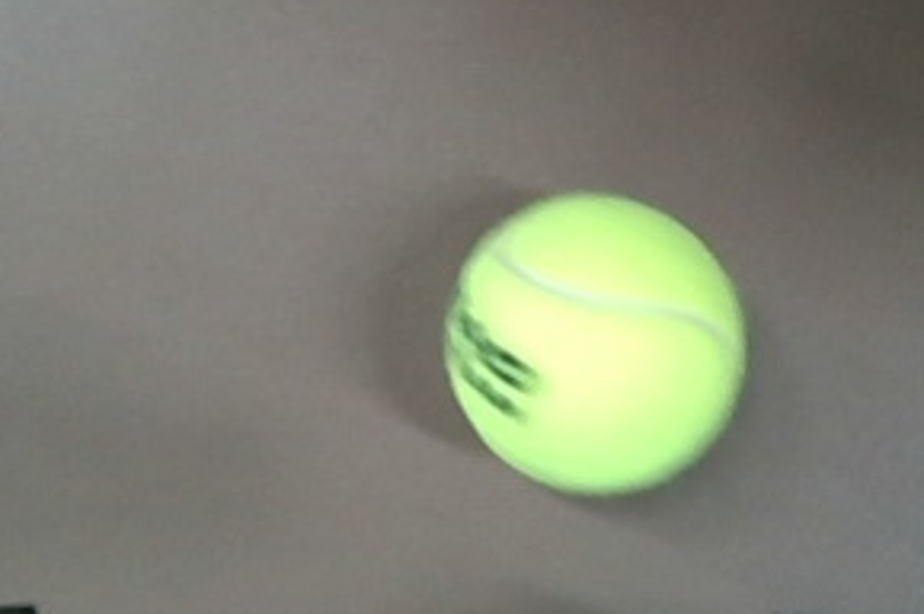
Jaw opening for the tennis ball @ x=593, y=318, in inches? 2.5 inches
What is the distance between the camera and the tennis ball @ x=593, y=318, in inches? 10.1 inches
